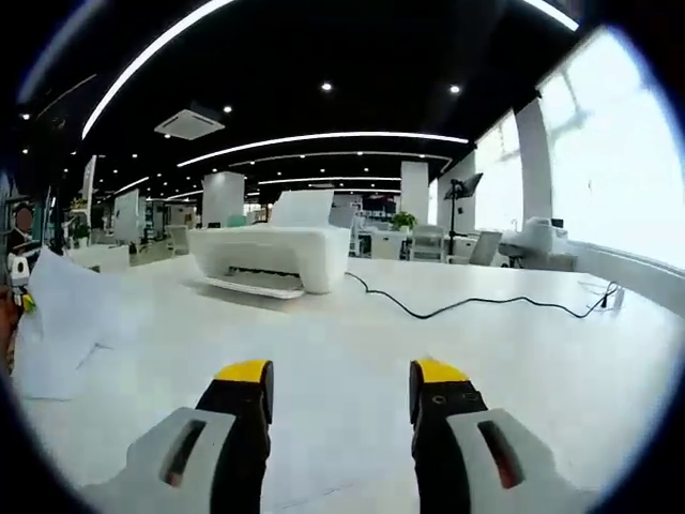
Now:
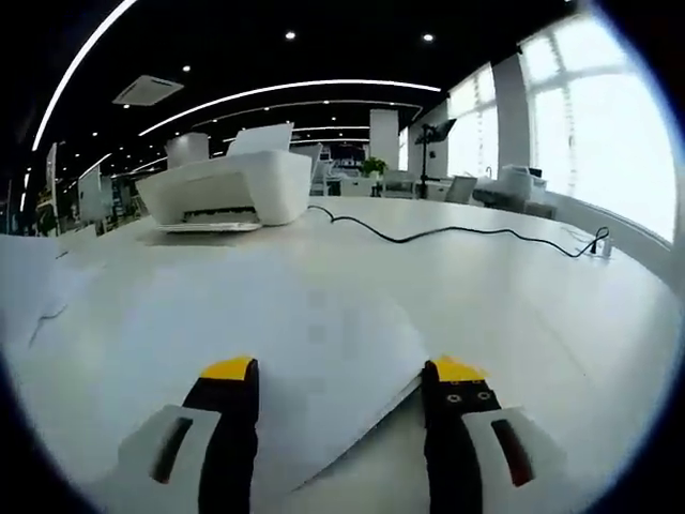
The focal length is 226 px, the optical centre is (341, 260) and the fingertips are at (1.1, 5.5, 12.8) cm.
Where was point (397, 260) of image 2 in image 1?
[421, 337]
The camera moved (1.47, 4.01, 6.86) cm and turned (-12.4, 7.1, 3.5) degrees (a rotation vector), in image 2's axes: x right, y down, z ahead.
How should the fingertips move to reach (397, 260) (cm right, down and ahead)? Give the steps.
In image 1: (421, 337)
Lens distortion: too large to triangulate
Depth by eye ≈ 27.9 cm
Right of the camera ≈ 7.1 cm
Down from the camera ≈ 0.0 cm
Offset = (right, down, depth) - fingertips = (7.1, 0.0, 27.9) - (1.1, 5.5, 12.8) = (6.0, -5.5, 15.1) cm
Would the fingertips close on that exact spot? no
